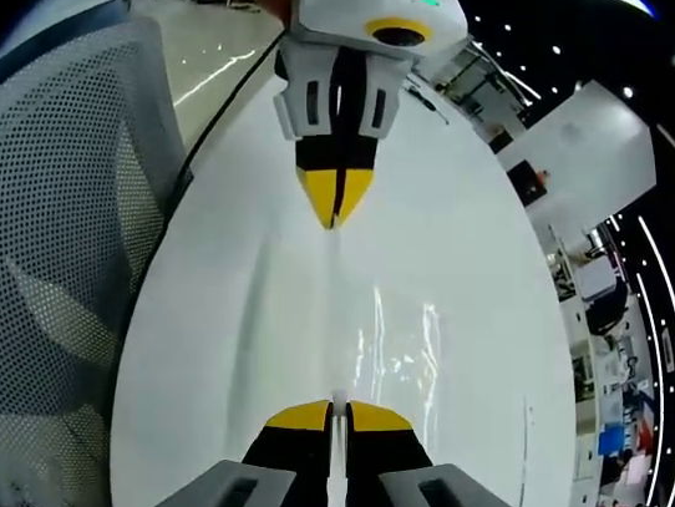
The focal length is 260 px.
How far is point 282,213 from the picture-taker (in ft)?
0.837

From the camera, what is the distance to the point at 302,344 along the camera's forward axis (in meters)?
0.202

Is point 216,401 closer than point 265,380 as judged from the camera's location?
Yes

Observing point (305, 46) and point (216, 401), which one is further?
point (216, 401)

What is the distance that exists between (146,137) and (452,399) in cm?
41.0

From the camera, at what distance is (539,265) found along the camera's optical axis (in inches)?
31.09

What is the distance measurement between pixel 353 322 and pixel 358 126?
16.8 cm

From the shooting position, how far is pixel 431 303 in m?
0.316

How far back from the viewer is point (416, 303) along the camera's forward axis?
30.0 cm

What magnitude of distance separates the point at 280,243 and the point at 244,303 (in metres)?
0.068

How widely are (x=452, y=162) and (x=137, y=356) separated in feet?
2.593

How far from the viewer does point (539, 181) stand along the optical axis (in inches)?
66.35

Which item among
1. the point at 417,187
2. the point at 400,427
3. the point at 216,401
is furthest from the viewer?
the point at 417,187

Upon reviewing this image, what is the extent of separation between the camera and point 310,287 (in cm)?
23.3

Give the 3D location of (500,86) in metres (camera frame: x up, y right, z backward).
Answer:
(3.252, 3.058, -3.533)

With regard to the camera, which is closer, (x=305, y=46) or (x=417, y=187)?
(x=305, y=46)

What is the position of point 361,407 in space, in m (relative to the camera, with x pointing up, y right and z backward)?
(-0.063, 0.010, -0.094)

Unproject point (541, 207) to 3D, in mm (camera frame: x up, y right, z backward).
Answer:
(431, 1739, -1733)

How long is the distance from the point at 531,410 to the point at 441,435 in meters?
0.320

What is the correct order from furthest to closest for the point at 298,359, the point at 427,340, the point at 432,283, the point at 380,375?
the point at 432,283 → the point at 427,340 → the point at 380,375 → the point at 298,359

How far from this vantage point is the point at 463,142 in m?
0.936

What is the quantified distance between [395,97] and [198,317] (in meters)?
0.206

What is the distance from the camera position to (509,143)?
6.396ft
